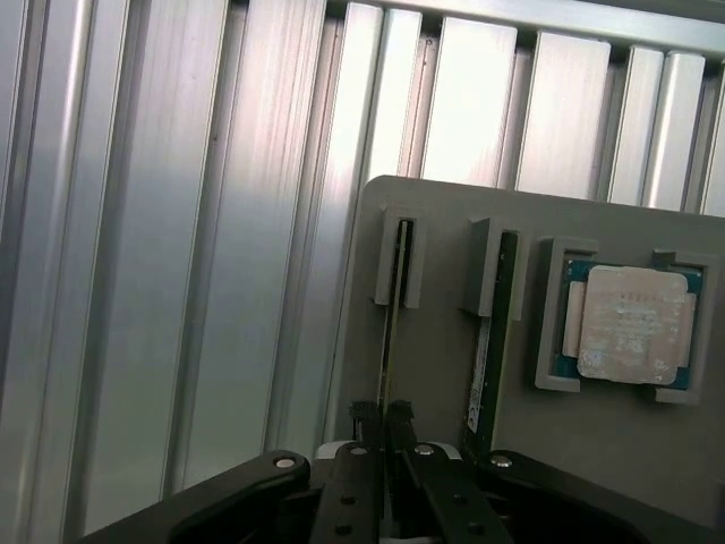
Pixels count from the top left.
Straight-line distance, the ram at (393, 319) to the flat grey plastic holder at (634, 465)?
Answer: 11.8 centimetres
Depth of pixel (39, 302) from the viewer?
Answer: 18.3 centimetres
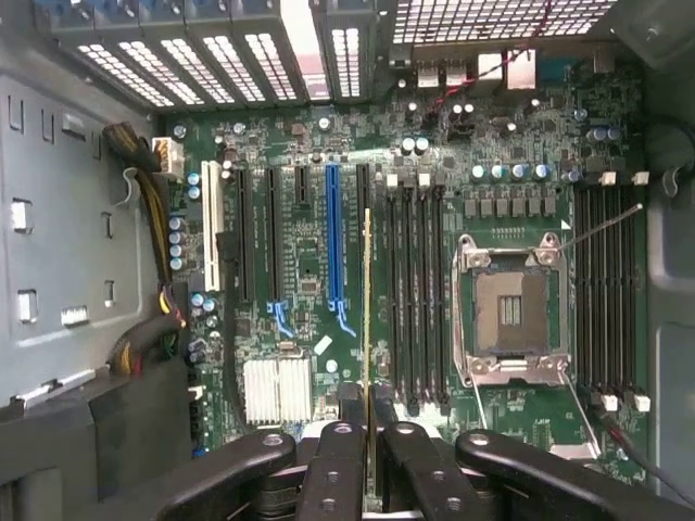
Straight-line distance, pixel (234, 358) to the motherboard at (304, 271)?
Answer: 7.7 centimetres
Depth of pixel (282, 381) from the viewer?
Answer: 29.0 centimetres
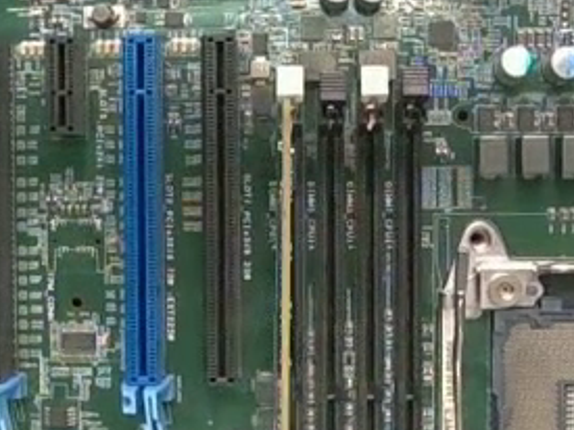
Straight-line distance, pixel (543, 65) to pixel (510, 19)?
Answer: 1.5 centimetres
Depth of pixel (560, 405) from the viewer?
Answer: 21.9 centimetres
